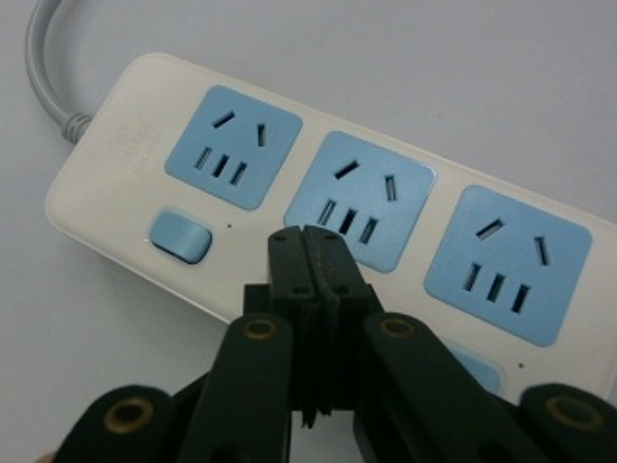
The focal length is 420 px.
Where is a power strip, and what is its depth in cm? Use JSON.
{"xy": [209, 164], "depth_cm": 12.9}
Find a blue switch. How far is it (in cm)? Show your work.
Position in the image: (178, 236)
Endpoints: (154, 222), (205, 250)
Size in the image = sqrt((205 - 154)**2 + (250 - 222)**2) = 58 px
Actual size ~ 1.8 cm
Depth = focal length * actual size / size in the image = 420 * 1.8 / 58 = 13.0 cm
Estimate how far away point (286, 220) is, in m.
0.121
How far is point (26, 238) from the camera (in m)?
0.164
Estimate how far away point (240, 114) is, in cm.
13.2
